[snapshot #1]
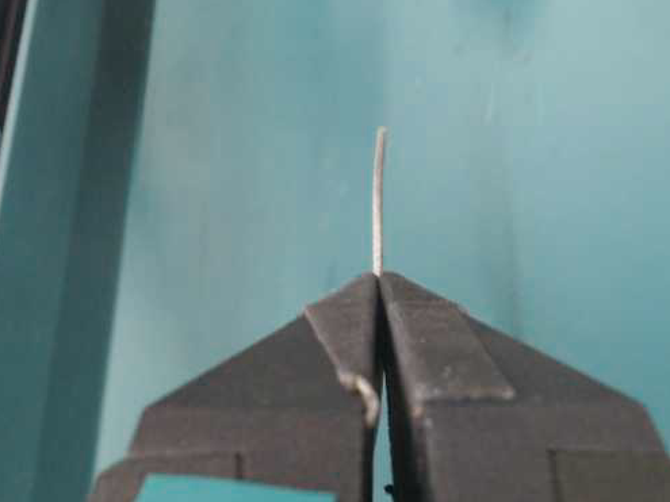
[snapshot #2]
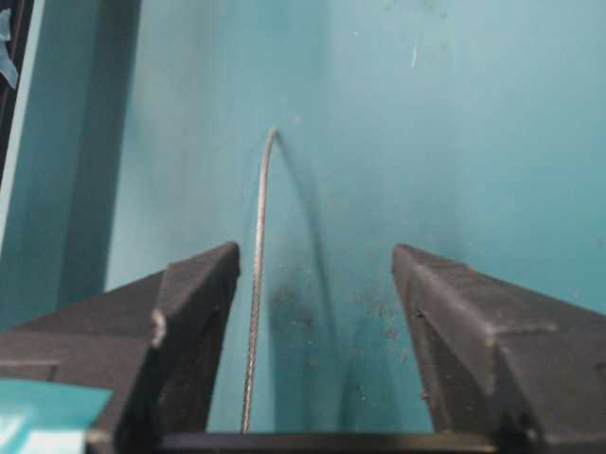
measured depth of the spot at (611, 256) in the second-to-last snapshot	0.23m
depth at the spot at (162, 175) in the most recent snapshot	0.20m
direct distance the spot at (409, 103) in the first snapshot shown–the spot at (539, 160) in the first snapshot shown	0.04m
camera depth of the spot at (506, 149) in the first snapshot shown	0.24m
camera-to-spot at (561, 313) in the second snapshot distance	0.09m
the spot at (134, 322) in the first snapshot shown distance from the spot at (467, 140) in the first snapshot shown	0.10m
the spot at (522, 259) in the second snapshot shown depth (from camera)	0.19m
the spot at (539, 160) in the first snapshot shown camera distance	0.24m
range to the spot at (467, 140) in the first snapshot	0.24m
